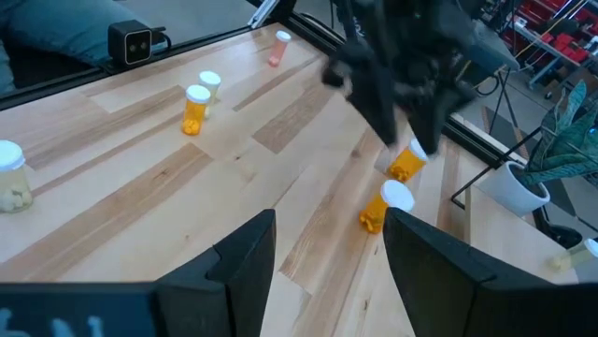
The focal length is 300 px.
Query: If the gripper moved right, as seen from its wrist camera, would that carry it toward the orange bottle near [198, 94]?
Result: no
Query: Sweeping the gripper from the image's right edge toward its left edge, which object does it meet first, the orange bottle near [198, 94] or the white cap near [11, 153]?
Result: the orange bottle
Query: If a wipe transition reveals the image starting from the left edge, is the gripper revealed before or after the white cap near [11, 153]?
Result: after
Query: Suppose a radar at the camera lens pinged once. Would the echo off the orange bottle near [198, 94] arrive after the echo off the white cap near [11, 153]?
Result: yes
